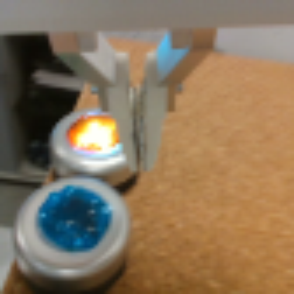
**Can I get the width of the blue led light located at (x=71, y=218)? Reply in plain English.**
Probably around 4.4 cm.

**How far back from the lens is the blue led light located at (x=71, y=218)? Reply in plain English.**
Around 22.9 cm.

